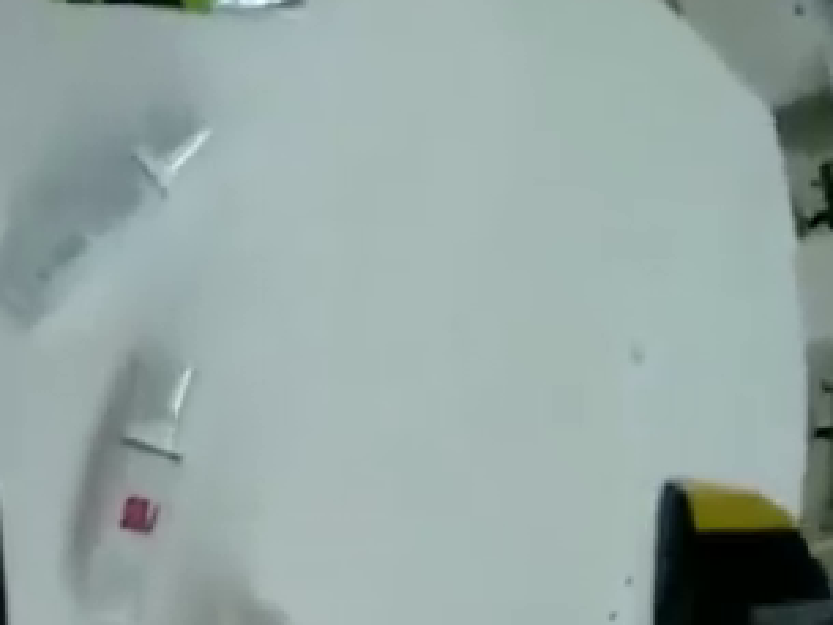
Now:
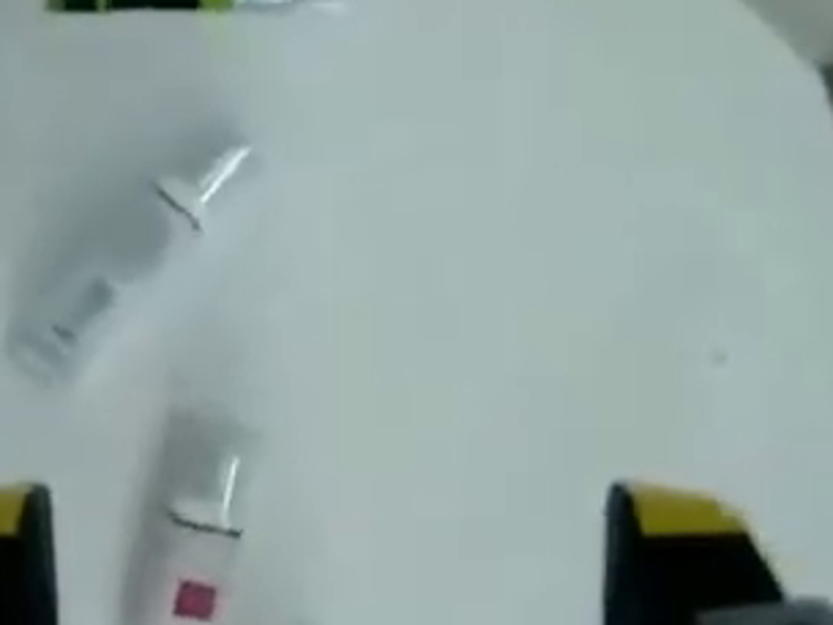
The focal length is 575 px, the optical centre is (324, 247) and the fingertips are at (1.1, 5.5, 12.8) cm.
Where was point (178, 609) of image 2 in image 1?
[124, 522]
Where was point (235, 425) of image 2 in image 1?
[186, 364]
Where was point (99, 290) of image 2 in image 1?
[75, 241]
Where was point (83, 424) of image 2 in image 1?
[52, 358]
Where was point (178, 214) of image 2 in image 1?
[149, 180]
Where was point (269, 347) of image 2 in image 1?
[218, 300]
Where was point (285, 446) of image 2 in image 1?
[229, 386]
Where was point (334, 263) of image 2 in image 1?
[280, 233]
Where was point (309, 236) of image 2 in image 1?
[261, 208]
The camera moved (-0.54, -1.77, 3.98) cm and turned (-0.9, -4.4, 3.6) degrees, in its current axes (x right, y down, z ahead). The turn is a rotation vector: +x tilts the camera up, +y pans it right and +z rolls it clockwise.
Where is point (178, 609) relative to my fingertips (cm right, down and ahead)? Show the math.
In image 1: (124, 522)
Lens distortion: too large to triangulate
Depth ≈ 17.4 cm
Right of the camera ≈ -5.3 cm
Down from the camera ≈ 13.2 cm
Offset = (right, down, depth) − fingertips = (-5.3, 13.2, 17.4) − (1.1, 5.5, 12.8) = (-6.4, 7.7, 4.6) cm
Between the fingers? no
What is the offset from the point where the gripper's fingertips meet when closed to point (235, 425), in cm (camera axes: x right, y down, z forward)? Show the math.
In image 1: (186, 364)
Lens distortion: small
Corrected for the turn = (186, 364) rotated by (0.9, 4.4, -3.6) degrees = (239, 360)
Shift in y = 360 − 425 = -65 px
Pixels from centre = 360 − 247 = 113 px
Depth = (focal length × move down − pixels from centre × move ahead) ÷ shift = (575 × (-1.77) − 113 × 3.98) ÷ (-65) = (-1017.75 − 449.74) ÷ (-65) = -1467.49 ÷ (-65) = 22.6 cm
Right of the camera ≈ -3.7 cm
Down from the camera ≈ 7.3 cm
Offset = (right, down, depth) − fingertips = (-3.7, 7.3, 22.6) − (1.1, 5.5, 12.8) = (-4.8, 1.8, 9.8) cm
Between the fingers? no
